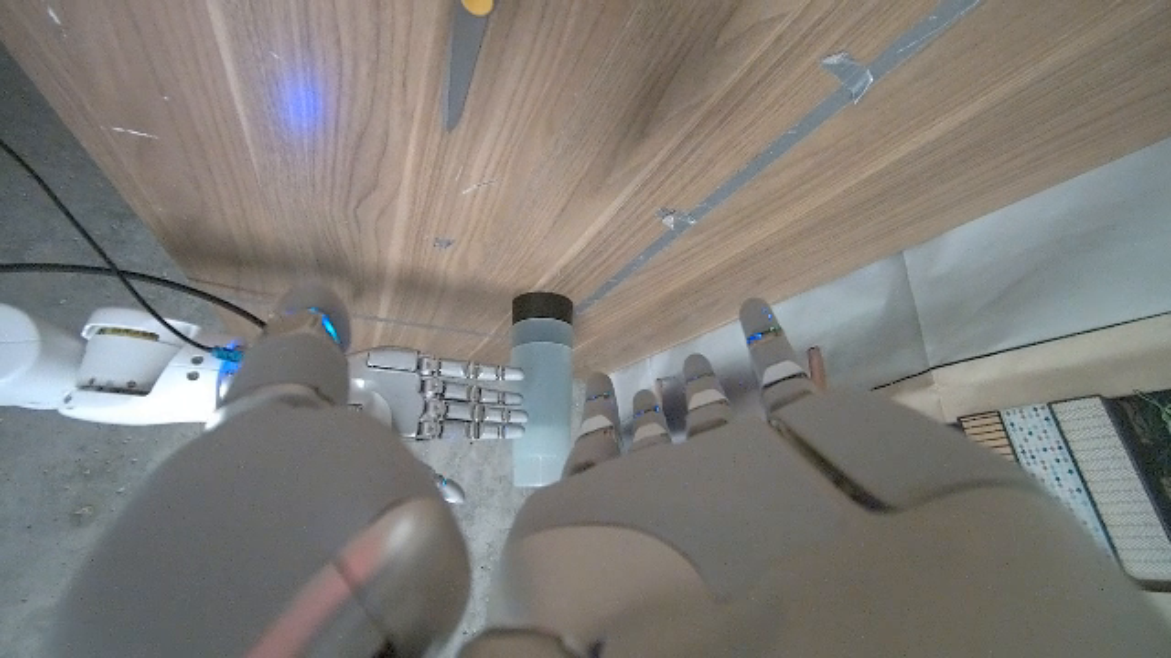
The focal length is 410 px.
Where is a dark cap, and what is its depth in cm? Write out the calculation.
Pixel: (540, 309)
Endpoints: (513, 307), (573, 307)
Apparent size = 573 - 513 = 60 px
True size ≈ 8.5 cm
Distance = focal length * true size / apparent size = 410 * 8.5 / 60 = 58.1 cm
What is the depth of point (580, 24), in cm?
23.3
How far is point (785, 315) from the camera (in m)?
0.62
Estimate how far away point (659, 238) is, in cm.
44.3
